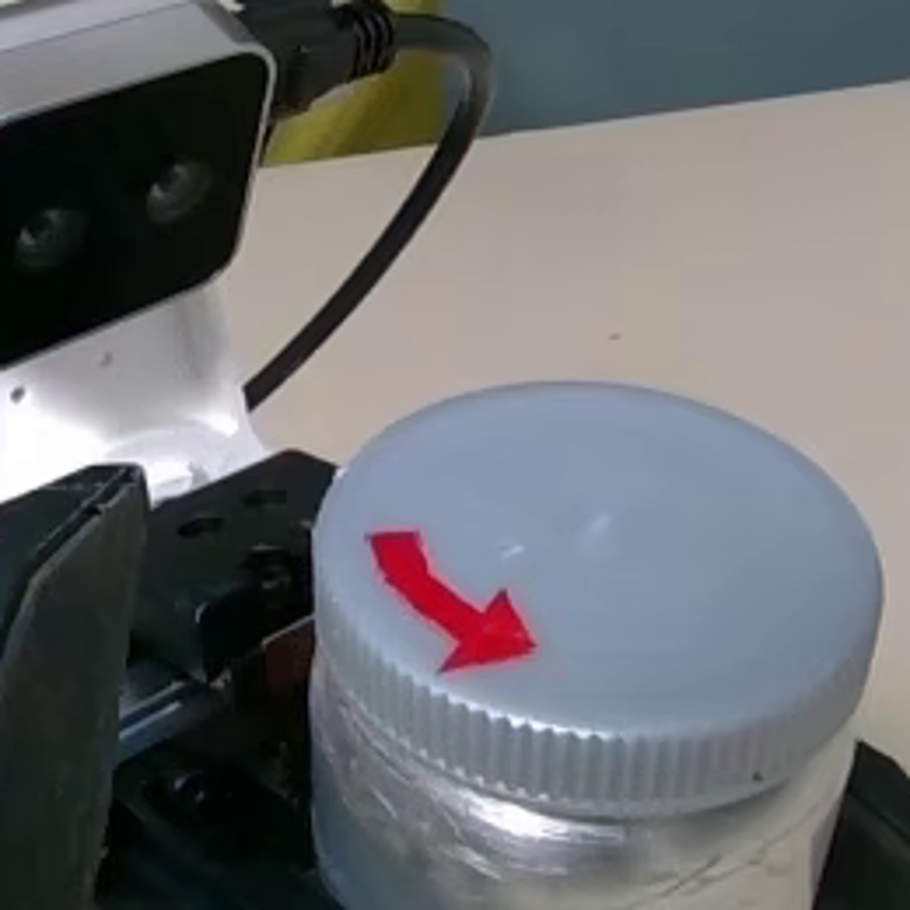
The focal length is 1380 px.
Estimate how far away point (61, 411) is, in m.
0.19
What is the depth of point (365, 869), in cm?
13.5
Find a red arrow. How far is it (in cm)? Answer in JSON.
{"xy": [491, 635], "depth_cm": 12.0}
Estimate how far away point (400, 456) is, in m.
0.14
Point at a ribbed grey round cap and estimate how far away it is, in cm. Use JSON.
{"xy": [600, 600], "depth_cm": 12.4}
